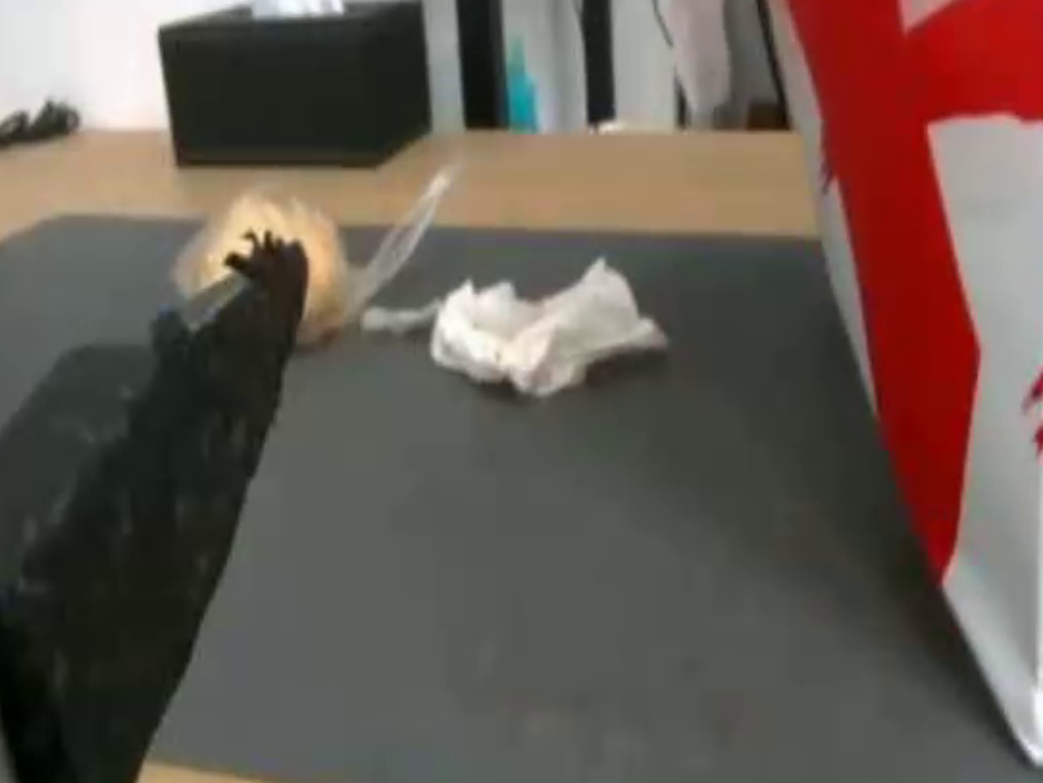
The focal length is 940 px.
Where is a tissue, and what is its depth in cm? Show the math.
Position in the image: (543, 329)
Edges: (432, 353), (642, 315)
Apparent size = √((642 − 432)² + (353 − 315)²) = 213 px
True size ≈ 11.0 cm
Depth = focal length × true size ÷ apparent size = 940 × 11.0 ÷ 213 = 48.5 cm
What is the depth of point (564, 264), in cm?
58.7
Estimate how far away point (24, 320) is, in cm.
56.0
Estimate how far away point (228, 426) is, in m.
0.099
